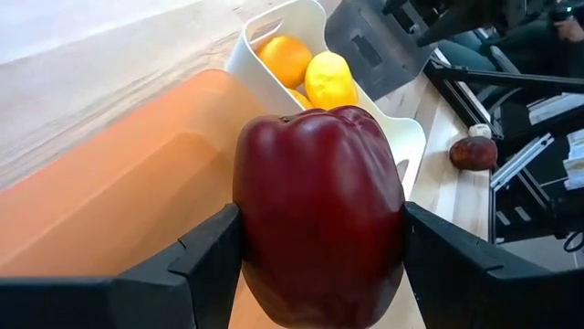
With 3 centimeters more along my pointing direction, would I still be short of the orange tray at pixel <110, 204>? yes
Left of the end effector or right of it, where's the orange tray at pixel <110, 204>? left
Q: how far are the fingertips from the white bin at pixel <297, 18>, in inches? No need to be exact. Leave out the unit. 10
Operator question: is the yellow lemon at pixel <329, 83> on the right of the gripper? yes
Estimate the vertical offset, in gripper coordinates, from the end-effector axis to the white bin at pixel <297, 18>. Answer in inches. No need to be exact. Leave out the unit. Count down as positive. -4
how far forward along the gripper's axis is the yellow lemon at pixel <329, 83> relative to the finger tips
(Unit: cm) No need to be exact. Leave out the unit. 18
